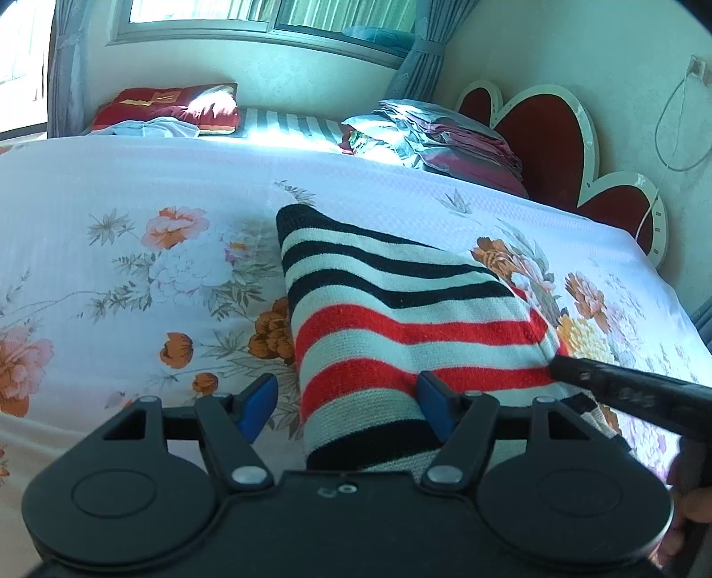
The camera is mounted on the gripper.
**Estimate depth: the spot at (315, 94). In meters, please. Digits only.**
1.51

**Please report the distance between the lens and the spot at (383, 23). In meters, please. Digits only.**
1.55

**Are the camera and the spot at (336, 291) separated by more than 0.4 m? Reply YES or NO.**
NO

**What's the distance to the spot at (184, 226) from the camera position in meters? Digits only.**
0.26

